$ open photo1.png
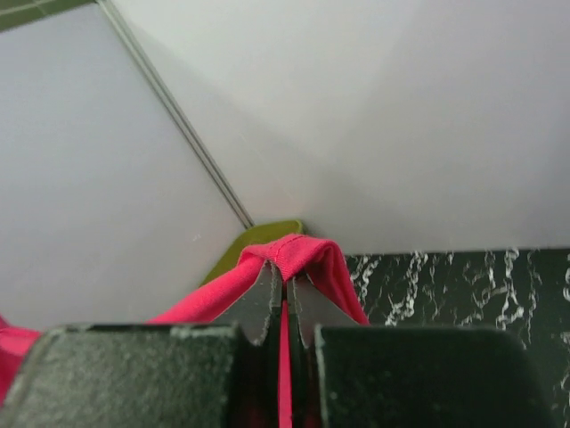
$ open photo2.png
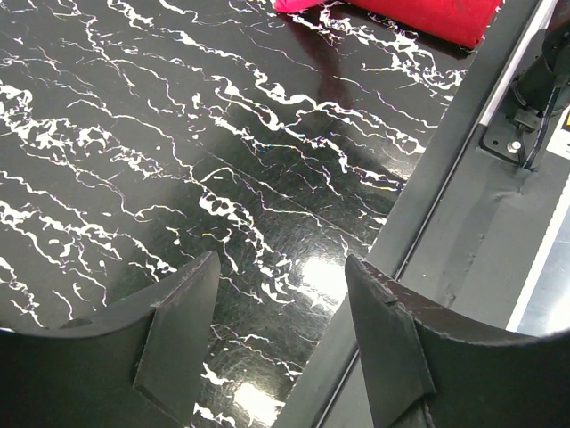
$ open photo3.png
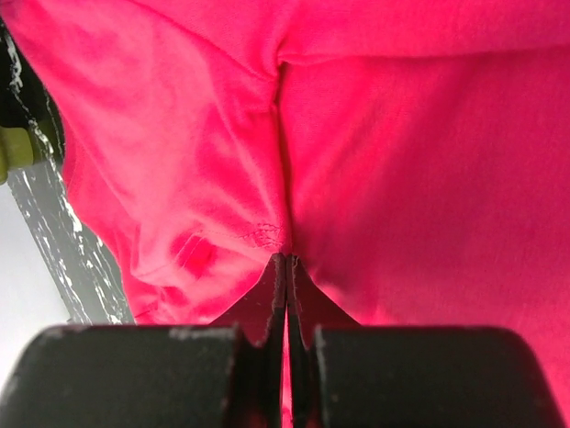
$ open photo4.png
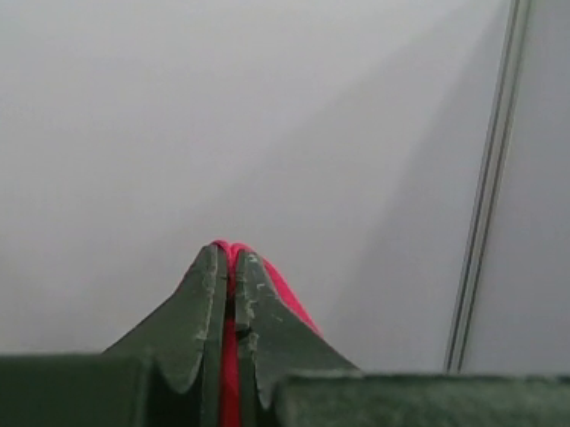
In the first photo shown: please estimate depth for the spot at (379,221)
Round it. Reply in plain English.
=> Measured from the camera, the spot at (379,221) is 95 cm away.
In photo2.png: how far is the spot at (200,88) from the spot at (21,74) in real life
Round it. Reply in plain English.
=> Straight-line distance, the spot at (21,74) to the spot at (200,88): 26 cm.
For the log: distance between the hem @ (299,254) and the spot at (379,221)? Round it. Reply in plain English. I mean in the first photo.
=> Straight-line distance, the hem @ (299,254) to the spot at (379,221): 85 cm.
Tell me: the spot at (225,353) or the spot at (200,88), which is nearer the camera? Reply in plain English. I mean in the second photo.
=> Comparing how far the spot at (225,353) and the spot at (200,88) are from the camera, the nearer is the spot at (225,353).
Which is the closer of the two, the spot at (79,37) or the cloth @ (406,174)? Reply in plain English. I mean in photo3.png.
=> Weighing the spot at (79,37) against the cloth @ (406,174) for camera distance, the nearer is the cloth @ (406,174).
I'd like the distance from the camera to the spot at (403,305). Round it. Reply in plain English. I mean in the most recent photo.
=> The distance from the camera to the spot at (403,305) is 118 cm.
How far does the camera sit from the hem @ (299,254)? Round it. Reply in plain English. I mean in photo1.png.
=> The range from the camera to the hem @ (299,254) is 13 cm.
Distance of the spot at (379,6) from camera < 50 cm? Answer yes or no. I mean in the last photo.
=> No
